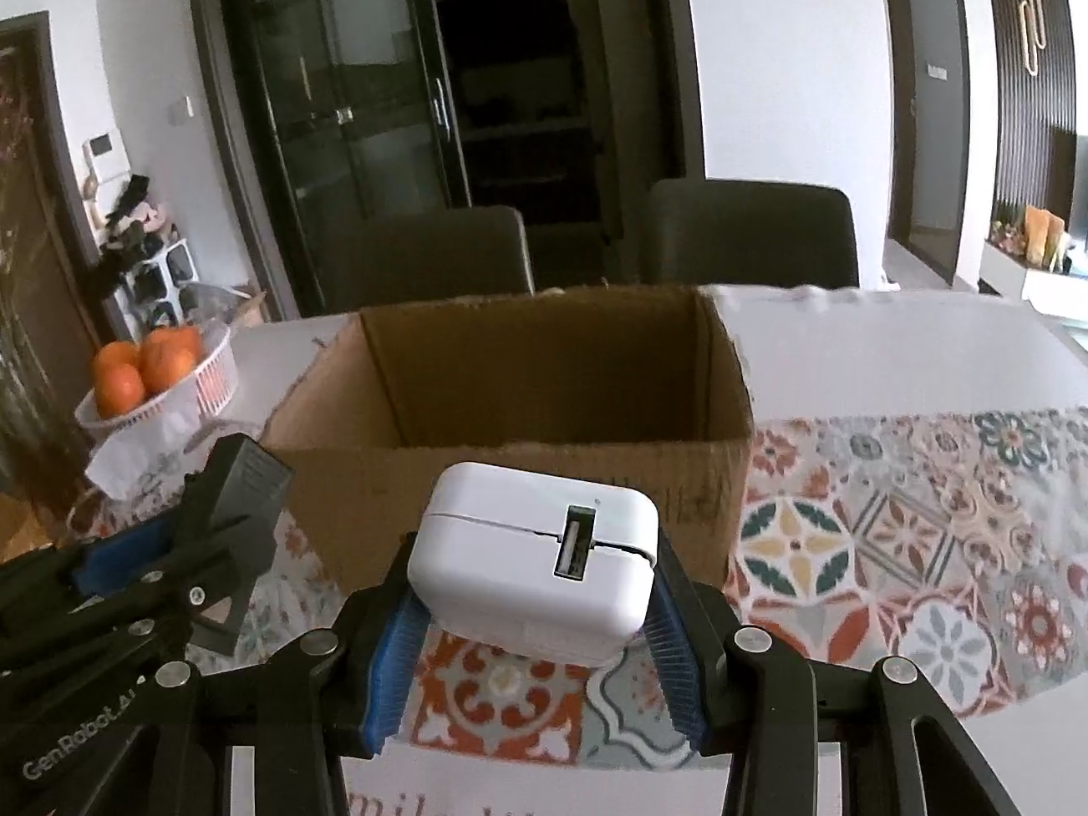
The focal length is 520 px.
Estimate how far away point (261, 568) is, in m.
0.138
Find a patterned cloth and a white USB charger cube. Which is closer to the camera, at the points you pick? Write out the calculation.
Patterned cloth: at (935, 580), depth ≈ 25.1 cm
White USB charger cube: at (531, 565), depth ≈ 8.2 cm
Depths: 8.2 < 25.1
Answer: white USB charger cube
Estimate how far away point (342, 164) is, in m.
1.507
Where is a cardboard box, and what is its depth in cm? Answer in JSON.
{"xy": [592, 383], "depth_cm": 34.1}
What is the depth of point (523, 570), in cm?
8.2
